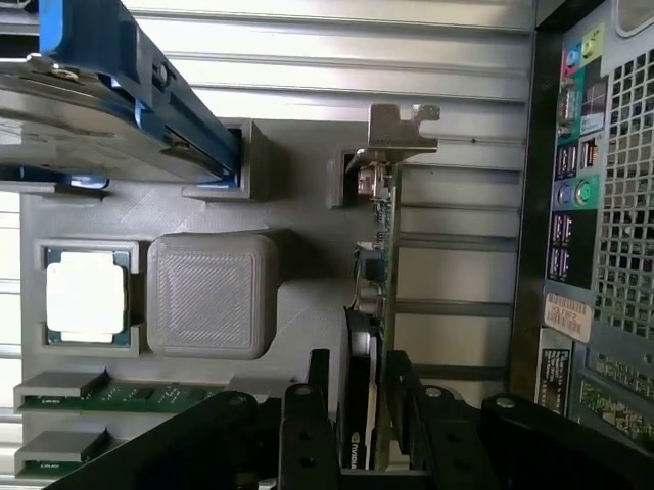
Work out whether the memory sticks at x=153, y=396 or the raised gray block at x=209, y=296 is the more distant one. memory sticks
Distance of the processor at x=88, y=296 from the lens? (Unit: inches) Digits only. 8.5
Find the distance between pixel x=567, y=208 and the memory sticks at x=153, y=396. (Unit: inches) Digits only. 9.5
